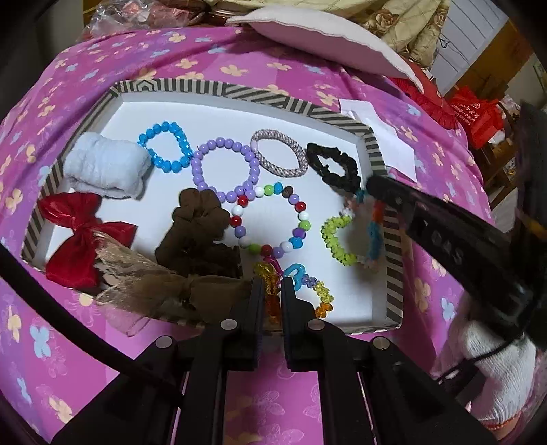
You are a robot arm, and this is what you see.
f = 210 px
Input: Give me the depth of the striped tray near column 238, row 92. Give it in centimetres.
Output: Looks like 19.7 centimetres.
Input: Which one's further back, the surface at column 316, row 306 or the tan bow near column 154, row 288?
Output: I'd go with the surface at column 316, row 306.
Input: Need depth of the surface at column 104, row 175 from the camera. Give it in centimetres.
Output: Somewhere near 12.3 centimetres.
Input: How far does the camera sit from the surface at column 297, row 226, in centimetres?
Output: It's 18.6 centimetres away.
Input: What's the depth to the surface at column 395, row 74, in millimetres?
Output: That's 310 millimetres.
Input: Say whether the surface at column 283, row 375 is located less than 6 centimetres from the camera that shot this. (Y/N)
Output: N
